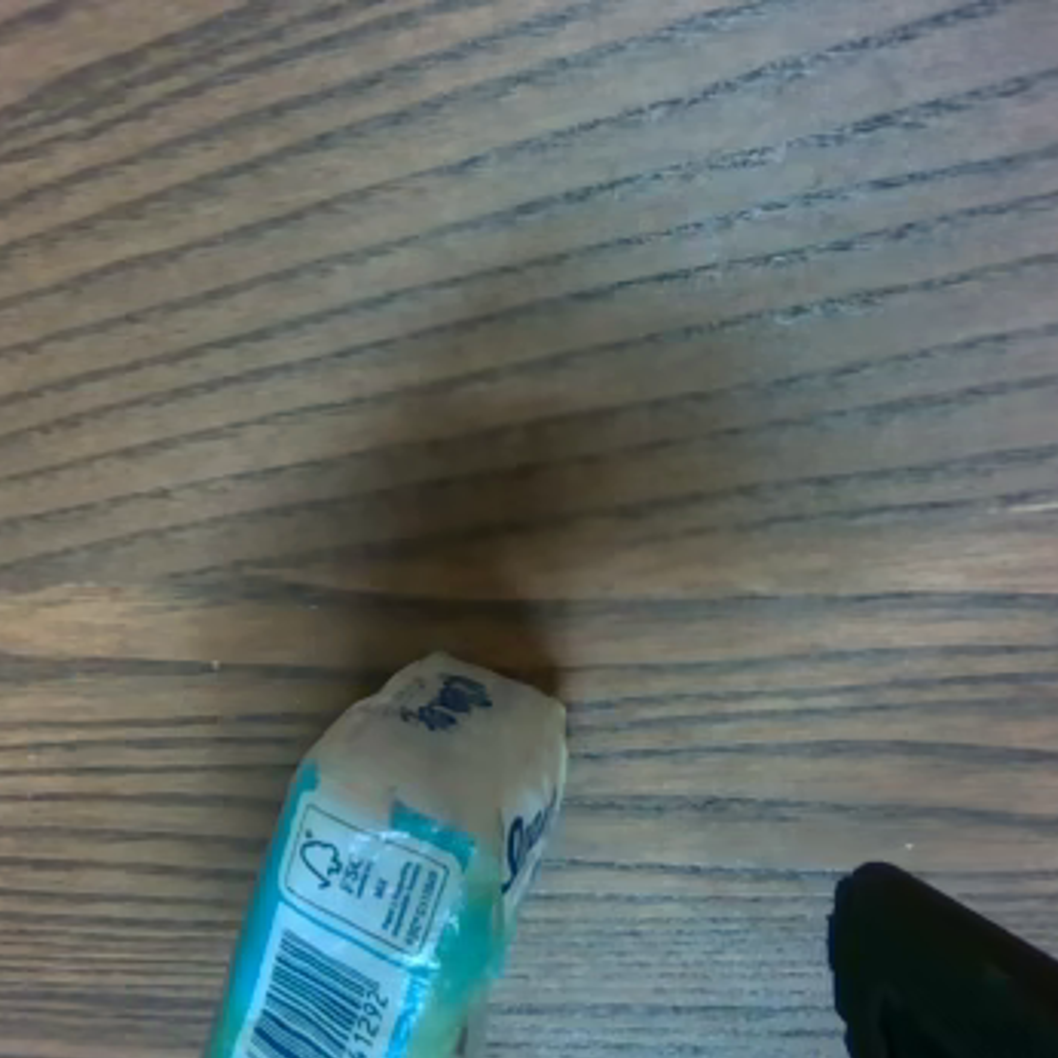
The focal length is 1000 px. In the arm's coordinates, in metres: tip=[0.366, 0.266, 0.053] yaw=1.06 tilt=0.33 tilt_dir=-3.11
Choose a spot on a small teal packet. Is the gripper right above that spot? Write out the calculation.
Small teal packet: pixel (392, 888)
Where the gripper would land: (417, 884)
Gap right in the image ≈ -0.003 m
Gap up in the image ≈ -0.001 m
Image right, in the arm's axes = (cos(yaw), sin(yaw)) = (cos(1.06), sin(1.06)) = (0.489, 0.872)
Image up, in the arm's axes = (-sin(yaw), cos(yaw)) = (-0.872, 0.489)
Move = gap right · image right + gap up · image up = -0.003 · (0.489, 0.872) + (-0.001) · (-0.872, 0.489) = (-0.001, -0.003) m
Goal = tip + move = (0.366, 0.266) + (-0.001, -0.003) = (0.365, 0.263) m
Distance to move = √((-0.001)² + (-0.003)²) = 0.003 m
Lined up (within 0.02 m)? 0.003 < 0.02, so yes
